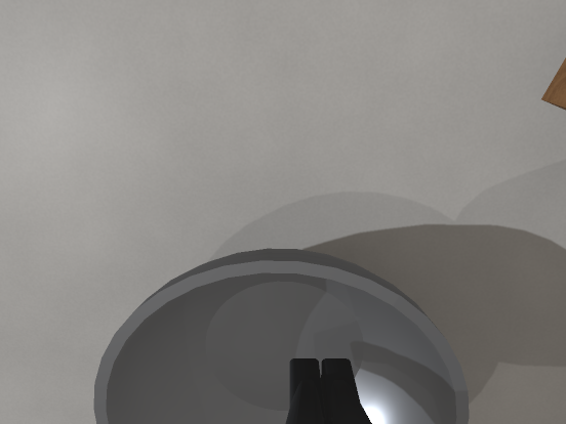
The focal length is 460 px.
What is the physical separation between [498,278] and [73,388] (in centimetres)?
14.0

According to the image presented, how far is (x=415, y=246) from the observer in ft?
0.433

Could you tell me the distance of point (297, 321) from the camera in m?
0.138

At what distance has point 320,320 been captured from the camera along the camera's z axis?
0.138m

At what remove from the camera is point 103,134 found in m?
0.123

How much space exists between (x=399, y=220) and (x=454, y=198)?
1.6cm

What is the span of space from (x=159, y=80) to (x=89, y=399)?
0.110 m

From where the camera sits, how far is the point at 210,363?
0.478ft

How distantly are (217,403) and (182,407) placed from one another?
12 millimetres

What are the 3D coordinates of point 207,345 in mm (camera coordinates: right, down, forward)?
(-23, 41, 143)

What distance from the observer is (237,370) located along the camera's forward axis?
0.146 metres

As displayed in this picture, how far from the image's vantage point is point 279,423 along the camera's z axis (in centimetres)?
15.1

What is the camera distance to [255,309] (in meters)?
0.137

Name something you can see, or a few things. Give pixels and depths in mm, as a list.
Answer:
- bowl (248, 343): 142 mm

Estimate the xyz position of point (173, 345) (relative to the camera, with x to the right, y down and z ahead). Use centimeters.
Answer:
(-3.2, 3.9, 13.6)
